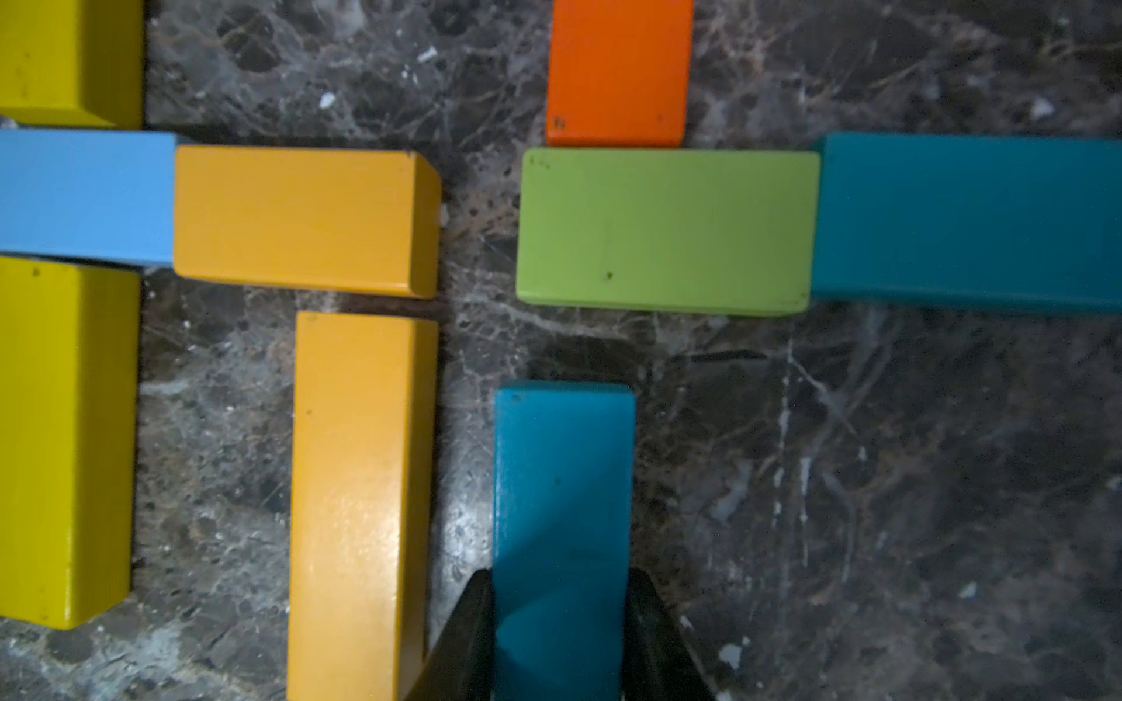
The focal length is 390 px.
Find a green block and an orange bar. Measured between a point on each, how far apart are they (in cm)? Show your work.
Green block: pixel (648, 229), depth ~ 8.2 cm
Orange bar: pixel (621, 42), depth ~ 8.2 cm
Gap across the image ~ 3.7 cm
Depth gap = 8.2 - 8.2 = 0.0 cm
Total distance = sqrt(gap across the image**2 + depth gap**2) = sqrt(3.7**2 + 0.0**2) = 3.7 cm
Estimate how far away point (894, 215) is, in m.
0.077
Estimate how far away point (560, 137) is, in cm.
8.4
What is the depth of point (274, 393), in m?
0.110
